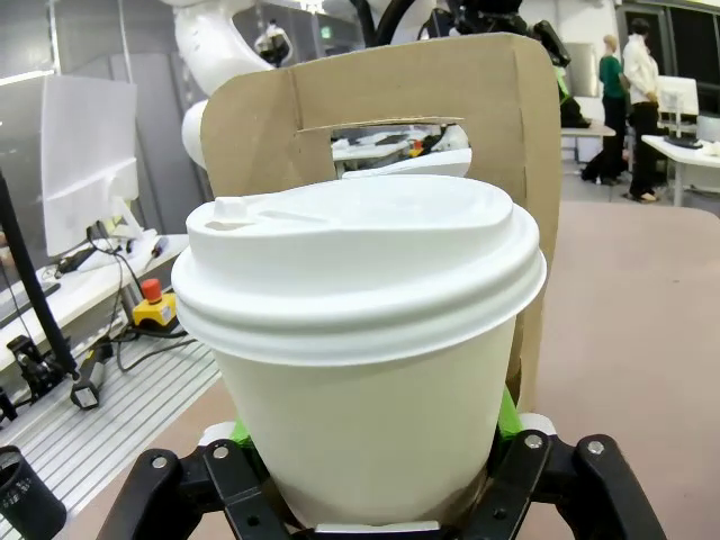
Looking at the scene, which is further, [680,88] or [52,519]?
[680,88]

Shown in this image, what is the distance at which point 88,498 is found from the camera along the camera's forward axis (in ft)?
1.260

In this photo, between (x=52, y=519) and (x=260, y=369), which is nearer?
(x=260, y=369)

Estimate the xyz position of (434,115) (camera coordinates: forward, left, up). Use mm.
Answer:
(133, -26, 57)

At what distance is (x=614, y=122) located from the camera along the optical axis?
359.5cm

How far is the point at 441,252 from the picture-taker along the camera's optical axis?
65 millimetres

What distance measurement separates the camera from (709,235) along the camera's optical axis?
0.448 metres

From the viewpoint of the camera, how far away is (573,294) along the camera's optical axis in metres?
0.386

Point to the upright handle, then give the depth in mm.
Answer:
[370, 102], 140 mm

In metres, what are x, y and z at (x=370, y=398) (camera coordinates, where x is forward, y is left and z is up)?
(0.071, -0.002, -0.021)

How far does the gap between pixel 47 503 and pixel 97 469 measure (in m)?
0.107

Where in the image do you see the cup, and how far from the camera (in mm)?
(361, 339), 63 mm

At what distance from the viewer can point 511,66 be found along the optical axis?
11.4cm

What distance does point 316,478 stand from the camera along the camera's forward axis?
0.282 ft

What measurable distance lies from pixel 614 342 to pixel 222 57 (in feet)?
2.155

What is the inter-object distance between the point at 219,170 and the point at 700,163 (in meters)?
1.470

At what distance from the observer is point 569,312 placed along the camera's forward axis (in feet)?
1.175

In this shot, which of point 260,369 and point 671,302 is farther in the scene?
point 671,302

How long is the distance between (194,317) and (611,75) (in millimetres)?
4809
